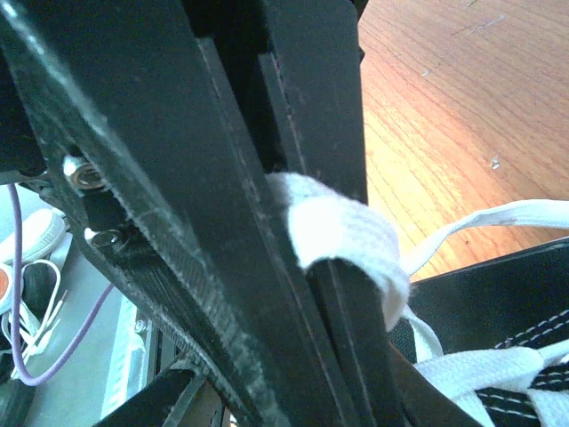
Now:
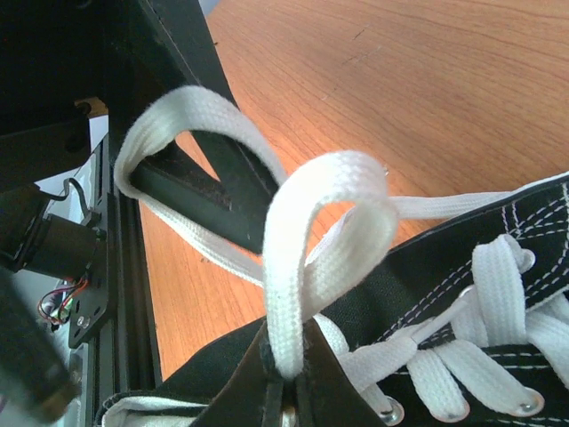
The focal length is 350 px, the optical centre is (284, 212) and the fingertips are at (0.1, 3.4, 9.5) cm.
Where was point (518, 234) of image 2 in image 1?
out of view
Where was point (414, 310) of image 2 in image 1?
[530, 333]
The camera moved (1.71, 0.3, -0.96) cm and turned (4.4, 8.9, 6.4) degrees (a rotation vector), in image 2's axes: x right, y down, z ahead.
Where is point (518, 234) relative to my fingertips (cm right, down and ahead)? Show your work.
Match in image 1: out of view, so can't triangulate
Depth ≈ 10.8 cm
Right of the camera = (x - centre x) · depth / focal length = (518 - 284) · 10.8 / 350 = 7.2 cm
Down from the camera = (y - centre y) · depth / focal length = (234 - 212) · 10.8 / 350 = 0.7 cm
Offset = (right, down, depth) - fingertips = (7.2, 0.7, 10.8) - (0.1, 3.4, 9.5) = (7.1, -2.7, 1.3) cm
Would the fingertips close on that exact spot? no
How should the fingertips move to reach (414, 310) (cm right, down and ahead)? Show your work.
Match in image 1: (530, 333)
Lens distortion: small
Corrected for the turn = (530, 333) rotated by (-4.4, -8.9, -6.4) degrees = (473, 327)
Shift in x = 473 - 414 = 59 px
Pixels from centre = 473 - 284 = 189 px
Depth = (focal length · move right - pixels from centre · move ahead) / shift = (350 · 1.71 - 189 · (-0.96)) / 59 = (598.5 - (-181.44)) / 59 = 779.94 / 59 = 13.2 cm
Right of the camera = (x - centre x) · depth / focal length = (414 - 284) · 13.2 / 350 = 4.9 cm
Down from the camera = (y - centre y) · depth / focal length = (310 - 212) · 13.2 / 350 = 3.7 cm
Offset = (right, down, depth) - fingertips = (4.9, 3.7, 13.2) - (0.1, 3.4, 9.5) = (4.8, 0.3, 3.7) cm
Would the fingertips close on that exact spot? no
